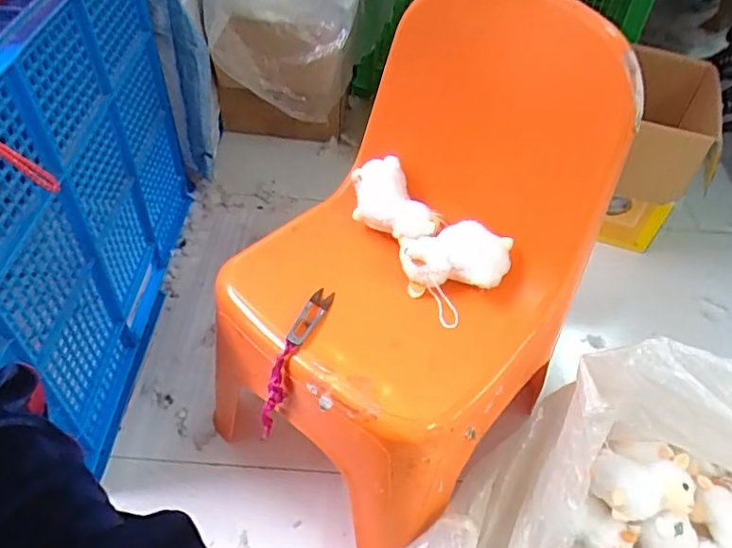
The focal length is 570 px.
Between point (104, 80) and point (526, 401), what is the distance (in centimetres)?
76.8

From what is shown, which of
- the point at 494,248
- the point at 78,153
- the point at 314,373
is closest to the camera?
the point at 314,373

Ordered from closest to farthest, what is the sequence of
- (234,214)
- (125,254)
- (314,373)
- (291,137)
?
(314,373) < (125,254) < (234,214) < (291,137)

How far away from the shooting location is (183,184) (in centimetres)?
108.3

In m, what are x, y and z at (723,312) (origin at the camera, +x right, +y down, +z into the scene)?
(0.689, 0.074, 1.090)

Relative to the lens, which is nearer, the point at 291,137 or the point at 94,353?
the point at 94,353

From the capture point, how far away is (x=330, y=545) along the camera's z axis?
768 millimetres

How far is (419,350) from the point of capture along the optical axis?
60.8cm

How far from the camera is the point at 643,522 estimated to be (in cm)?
67.1

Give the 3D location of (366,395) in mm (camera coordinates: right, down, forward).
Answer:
(0, 118, 549)

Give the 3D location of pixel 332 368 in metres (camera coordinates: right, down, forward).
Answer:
(-0.034, 0.094, 0.567)

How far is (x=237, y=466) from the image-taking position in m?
0.827

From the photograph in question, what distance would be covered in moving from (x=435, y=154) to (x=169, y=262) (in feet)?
1.664

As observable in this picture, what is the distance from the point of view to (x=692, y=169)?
100.1 cm

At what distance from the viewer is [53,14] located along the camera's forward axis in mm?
648

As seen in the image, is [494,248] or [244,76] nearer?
[494,248]

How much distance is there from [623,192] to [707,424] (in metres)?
0.608

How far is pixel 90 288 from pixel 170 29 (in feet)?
1.409

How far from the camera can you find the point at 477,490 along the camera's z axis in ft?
2.265

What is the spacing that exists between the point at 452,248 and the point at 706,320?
0.708 m

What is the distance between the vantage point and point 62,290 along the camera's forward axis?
69.5 centimetres

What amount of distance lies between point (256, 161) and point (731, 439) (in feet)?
3.349
